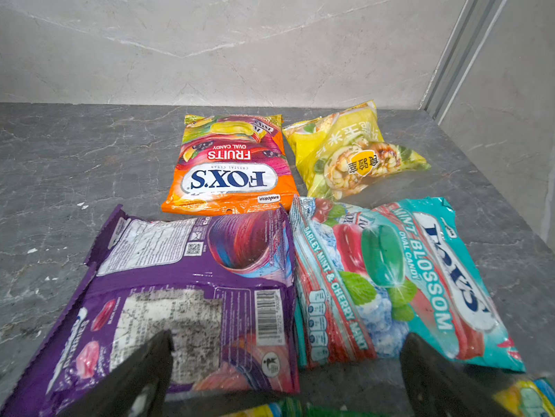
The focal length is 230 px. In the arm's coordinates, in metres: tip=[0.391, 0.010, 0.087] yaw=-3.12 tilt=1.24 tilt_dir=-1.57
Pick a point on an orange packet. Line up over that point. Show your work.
Orange packet: at (232, 169)
Going straight down, the gripper lands at: (286, 375)
Offset right in the picture ≈ -0.059 m
Offset up in the picture ≈ 0.166 m
Picture right, in the arm's axes = (cos(yaw), sin(yaw)) = (cos(-3.12), sin(-3.12)) = (-1.000, -0.022)
Picture up, in the arm's axes = (-sin(yaw), cos(yaw)) = (0.022, -1.000)
Move = offset right · picture right + offset up · picture up = -0.059 · (-1.000, -0.022) + 0.166 · (0.022, -1.000) = (0.063, -0.165) m
Target = tip + move = (0.391, 0.010) + (0.063, -0.165) = (0.454, -0.155) m
Length of the move = √(0.063² + (-0.165)²) = 0.177 m
Already lined up (within 0.02 m)? 0.177 ≥ 0.02, so no
